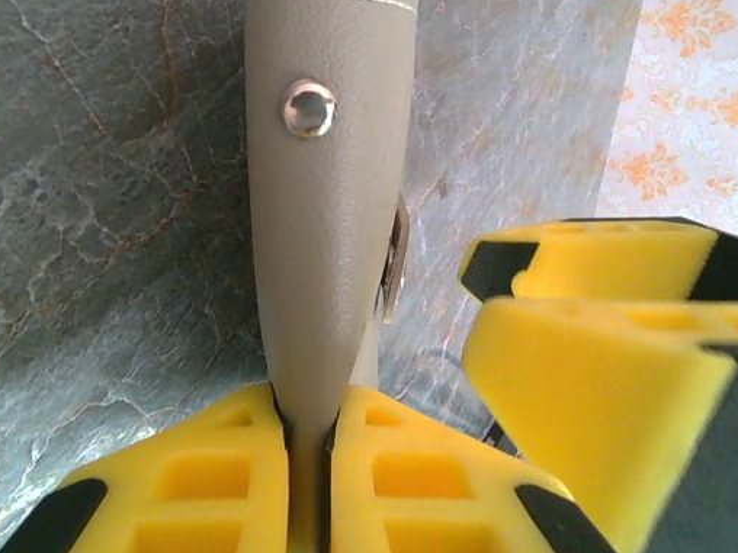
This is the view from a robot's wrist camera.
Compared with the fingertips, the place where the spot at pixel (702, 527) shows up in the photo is lower.
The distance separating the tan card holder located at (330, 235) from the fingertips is 39 mm.
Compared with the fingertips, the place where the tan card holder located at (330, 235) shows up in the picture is higher.
